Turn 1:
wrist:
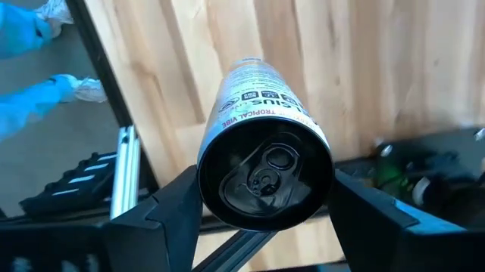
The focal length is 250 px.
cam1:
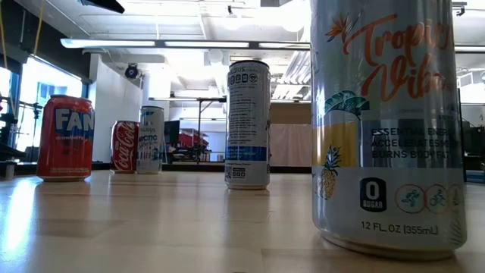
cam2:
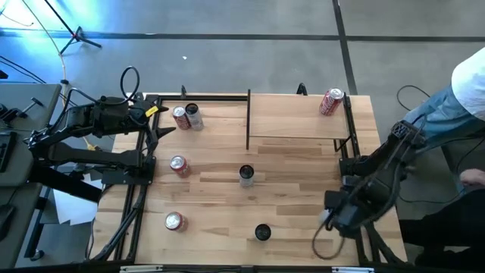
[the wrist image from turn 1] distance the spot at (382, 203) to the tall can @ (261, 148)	44 millimetres
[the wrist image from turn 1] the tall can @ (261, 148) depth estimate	94 millimetres
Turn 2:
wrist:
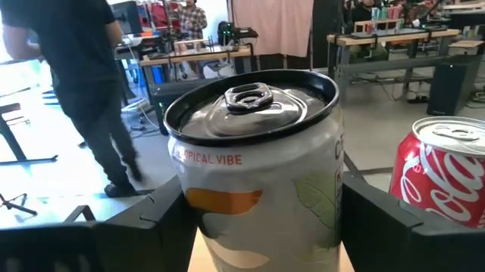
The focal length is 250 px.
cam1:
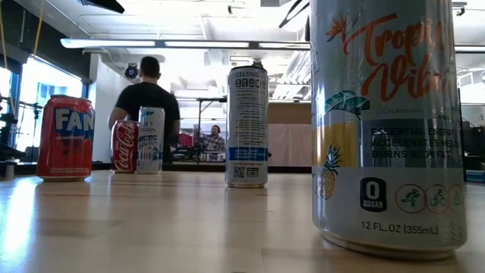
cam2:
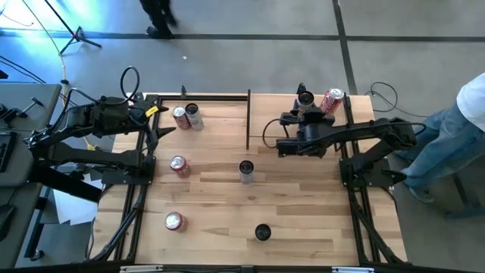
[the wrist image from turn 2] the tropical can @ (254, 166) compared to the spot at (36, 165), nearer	the tropical can @ (254, 166)
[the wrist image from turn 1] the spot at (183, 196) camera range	76 millimetres
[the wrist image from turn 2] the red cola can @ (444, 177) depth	143 millimetres
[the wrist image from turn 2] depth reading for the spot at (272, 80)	99 millimetres
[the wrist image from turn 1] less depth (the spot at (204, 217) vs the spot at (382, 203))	the spot at (382, 203)
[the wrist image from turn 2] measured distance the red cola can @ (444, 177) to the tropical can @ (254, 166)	140 millimetres
